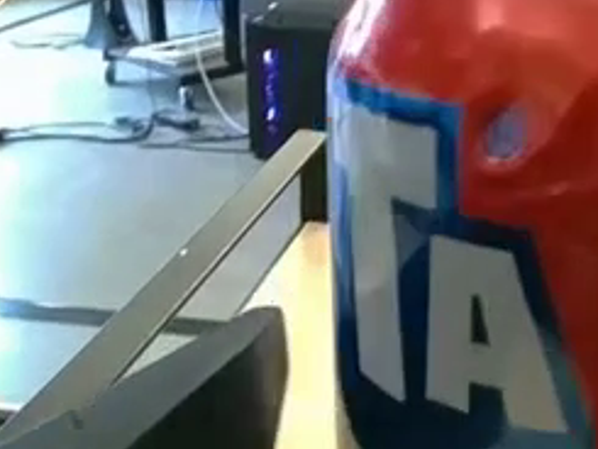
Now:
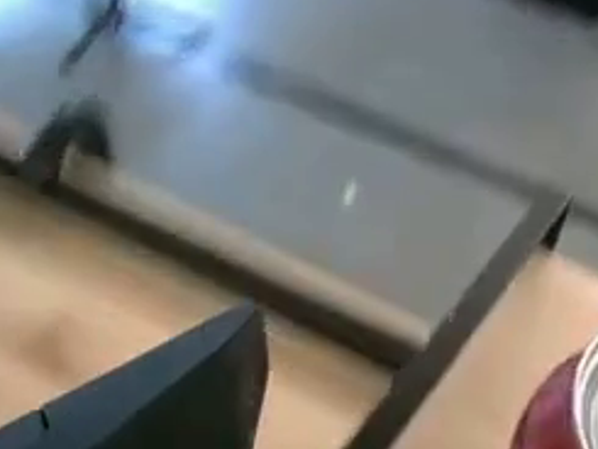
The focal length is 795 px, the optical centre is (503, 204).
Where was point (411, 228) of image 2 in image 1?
hidden
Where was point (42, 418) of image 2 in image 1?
on the gripper
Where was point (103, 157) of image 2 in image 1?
out of view
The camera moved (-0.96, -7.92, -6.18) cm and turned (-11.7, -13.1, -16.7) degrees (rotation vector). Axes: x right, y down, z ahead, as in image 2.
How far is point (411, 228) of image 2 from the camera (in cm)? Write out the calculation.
Match in image 1: hidden, so can't triangulate
Estimated depth ≈ 182.2 cm
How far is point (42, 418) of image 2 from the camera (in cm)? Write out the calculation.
Match in image 1: it moves with the camera, so can't triangulate
Estimated depth ≈ 7.2 cm
